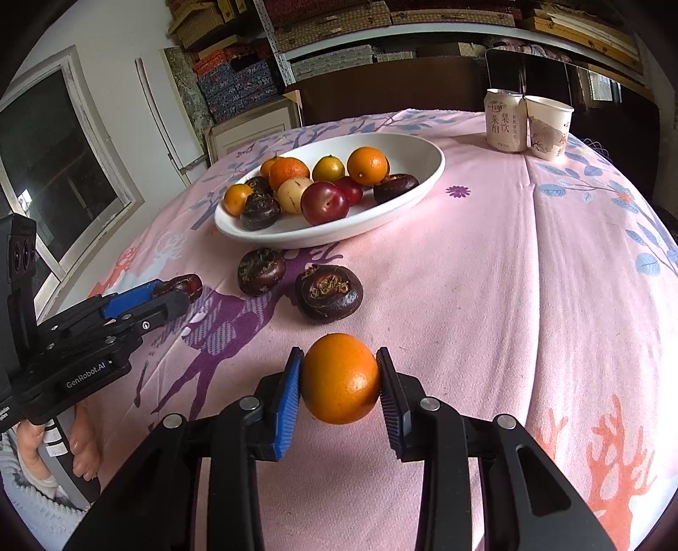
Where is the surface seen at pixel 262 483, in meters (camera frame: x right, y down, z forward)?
(-0.042, 0.103, 0.105)

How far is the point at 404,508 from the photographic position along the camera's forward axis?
8.3 cm

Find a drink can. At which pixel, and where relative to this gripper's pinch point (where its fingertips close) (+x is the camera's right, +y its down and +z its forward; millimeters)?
[505, 121], offset (221, -262, 115)

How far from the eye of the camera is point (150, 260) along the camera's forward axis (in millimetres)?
317

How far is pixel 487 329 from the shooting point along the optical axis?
13.2cm

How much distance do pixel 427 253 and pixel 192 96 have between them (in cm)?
174.4

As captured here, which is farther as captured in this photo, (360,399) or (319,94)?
(319,94)

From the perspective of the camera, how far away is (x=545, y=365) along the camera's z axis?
10.5 cm

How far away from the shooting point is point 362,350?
0.107 meters

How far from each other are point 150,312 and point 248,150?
1.988ft

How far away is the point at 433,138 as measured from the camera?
1.139 ft

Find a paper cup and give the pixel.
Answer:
(549,121)

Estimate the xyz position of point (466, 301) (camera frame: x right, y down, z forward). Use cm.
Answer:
(7.9, 0.8, 15.0)

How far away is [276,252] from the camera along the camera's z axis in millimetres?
205

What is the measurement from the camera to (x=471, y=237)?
18.7 cm

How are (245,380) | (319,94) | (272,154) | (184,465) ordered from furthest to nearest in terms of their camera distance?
(319,94), (272,154), (245,380), (184,465)

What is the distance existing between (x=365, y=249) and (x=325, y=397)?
0.138 m

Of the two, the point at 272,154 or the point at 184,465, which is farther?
the point at 272,154

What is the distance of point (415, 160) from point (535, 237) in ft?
0.549
